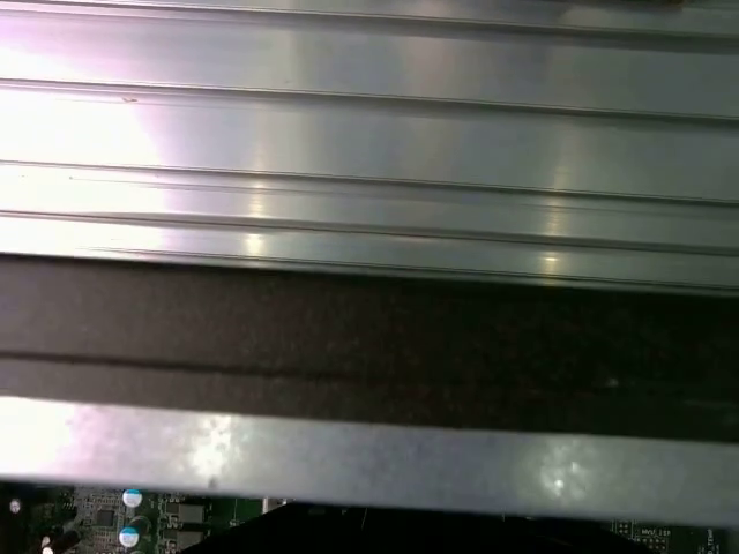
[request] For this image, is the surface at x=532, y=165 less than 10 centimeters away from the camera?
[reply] no
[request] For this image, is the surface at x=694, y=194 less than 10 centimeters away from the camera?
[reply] no
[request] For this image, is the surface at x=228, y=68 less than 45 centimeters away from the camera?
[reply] yes
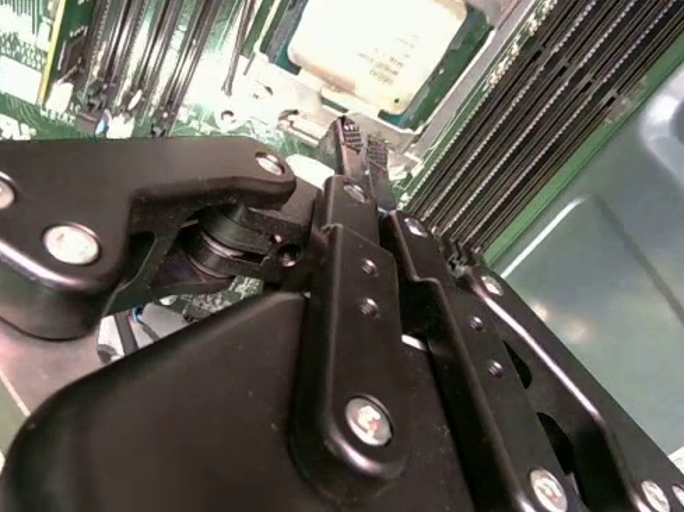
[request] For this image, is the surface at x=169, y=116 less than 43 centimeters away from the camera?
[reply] yes
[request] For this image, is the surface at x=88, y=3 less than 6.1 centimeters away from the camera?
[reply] no
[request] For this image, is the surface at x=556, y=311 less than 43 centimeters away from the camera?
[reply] yes
